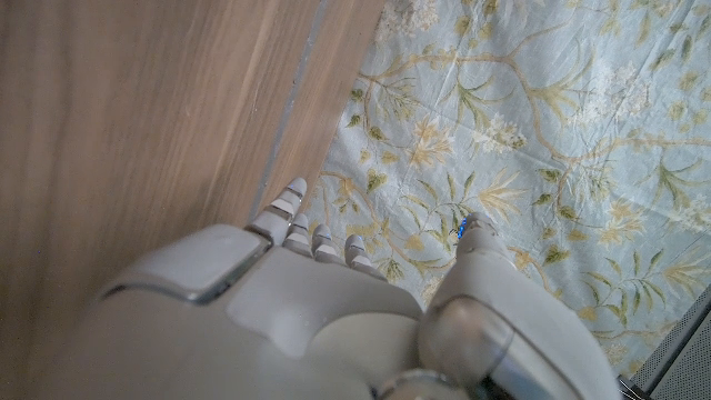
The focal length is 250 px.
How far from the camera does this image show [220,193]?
0.23 meters

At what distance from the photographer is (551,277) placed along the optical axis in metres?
0.57

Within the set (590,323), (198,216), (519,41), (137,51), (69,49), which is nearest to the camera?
(69,49)

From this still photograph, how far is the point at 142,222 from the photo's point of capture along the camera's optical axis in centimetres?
16.0

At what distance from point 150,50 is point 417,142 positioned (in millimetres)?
471

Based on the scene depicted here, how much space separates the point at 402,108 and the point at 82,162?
49.2 cm

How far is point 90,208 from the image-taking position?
127 millimetres

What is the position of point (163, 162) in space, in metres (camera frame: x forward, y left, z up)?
(0.157, 0.125, 0.027)

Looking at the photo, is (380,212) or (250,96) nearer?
(250,96)

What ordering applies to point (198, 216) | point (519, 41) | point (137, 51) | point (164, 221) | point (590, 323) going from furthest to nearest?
point (590, 323), point (519, 41), point (198, 216), point (164, 221), point (137, 51)

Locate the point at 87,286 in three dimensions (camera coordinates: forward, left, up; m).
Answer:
(0.143, 0.158, -0.041)

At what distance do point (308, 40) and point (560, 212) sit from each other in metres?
0.57

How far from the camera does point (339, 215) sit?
58.4cm

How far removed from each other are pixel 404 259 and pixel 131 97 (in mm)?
541

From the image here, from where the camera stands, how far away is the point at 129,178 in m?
0.14

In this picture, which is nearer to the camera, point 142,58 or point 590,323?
point 142,58

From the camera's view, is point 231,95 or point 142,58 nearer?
point 142,58

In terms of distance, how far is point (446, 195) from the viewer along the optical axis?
0.55m

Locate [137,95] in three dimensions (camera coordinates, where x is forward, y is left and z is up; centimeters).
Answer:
(12.6, 11.5, 5.4)

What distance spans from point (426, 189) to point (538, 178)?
0.23 m

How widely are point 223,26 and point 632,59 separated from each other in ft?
2.22

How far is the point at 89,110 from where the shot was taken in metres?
0.11

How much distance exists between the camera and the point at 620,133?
1.587ft
